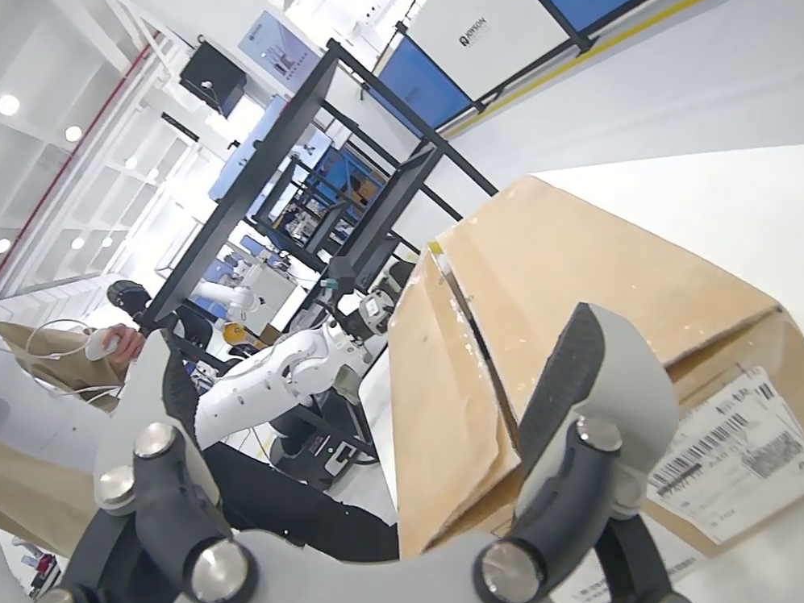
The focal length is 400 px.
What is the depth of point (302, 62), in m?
3.538
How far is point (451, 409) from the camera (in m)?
0.304
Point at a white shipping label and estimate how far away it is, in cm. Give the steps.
Pixel: (734, 453)
Endpoints: (664, 509), (797, 418)
Size in pixels = √((797 - 664)² + (509 - 418)²) = 161 px
True size ≈ 8.8 cm
Depth = focal length × true size / size in pixels = 400 × 8.8 / 161 = 21.9 cm
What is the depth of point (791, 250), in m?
0.306
